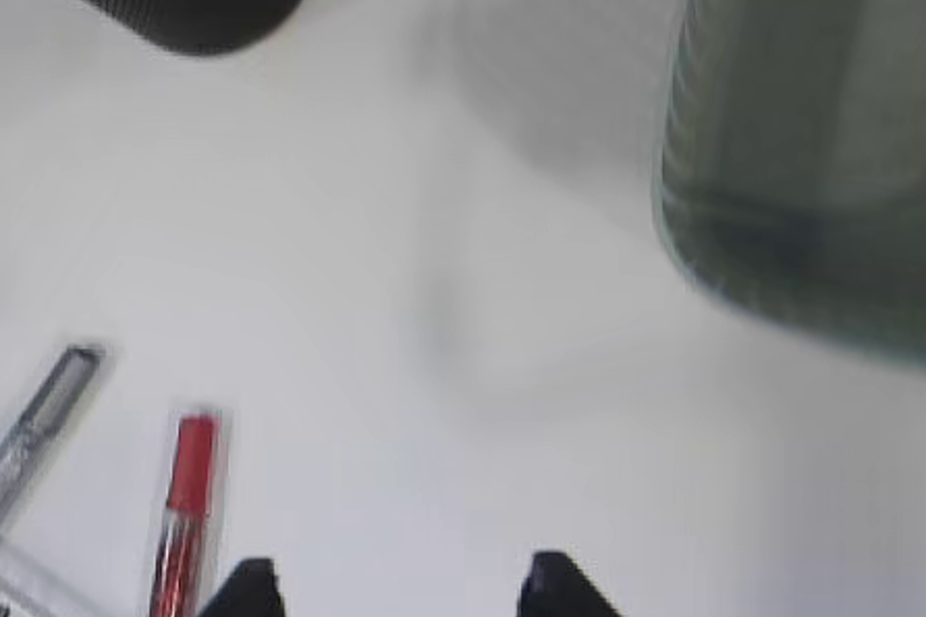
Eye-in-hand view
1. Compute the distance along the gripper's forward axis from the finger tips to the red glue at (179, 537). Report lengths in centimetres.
The axial distance from the jaws to the red glue at (179, 537) is 19.8 cm.
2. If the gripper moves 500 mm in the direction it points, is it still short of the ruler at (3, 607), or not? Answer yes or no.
No.
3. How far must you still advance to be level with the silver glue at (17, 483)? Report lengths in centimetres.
Along the tool axis, the silver glue at (17, 483) sits beyond the tool tip by 21.9 cm.
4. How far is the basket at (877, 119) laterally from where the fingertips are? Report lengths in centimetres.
The left/right displacement of the basket at (877, 119) relative to the tool tip is 15.1 cm right.
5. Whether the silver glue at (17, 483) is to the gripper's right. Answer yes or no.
No.
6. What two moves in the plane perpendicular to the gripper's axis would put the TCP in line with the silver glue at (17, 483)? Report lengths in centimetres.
To center the silver glue at (17, 483) on the tool axis, the gripper moves 13.0 cm left and 11.4 cm down.
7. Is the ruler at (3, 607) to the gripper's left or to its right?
From the hand's current position, the ruler at (3, 607) is to the left.
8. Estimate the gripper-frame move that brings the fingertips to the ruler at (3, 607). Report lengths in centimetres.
Measured from the fingertips in gripper coordinates, the ruler at (3, 607) lies 13.9 cm left, 16.0 cm down and 20.9 cm forward.
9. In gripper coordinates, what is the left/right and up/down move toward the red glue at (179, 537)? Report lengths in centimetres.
To center the red glue at (179, 537) on the tool axis, the gripper moves 7.0 cm left and 12.4 cm down.
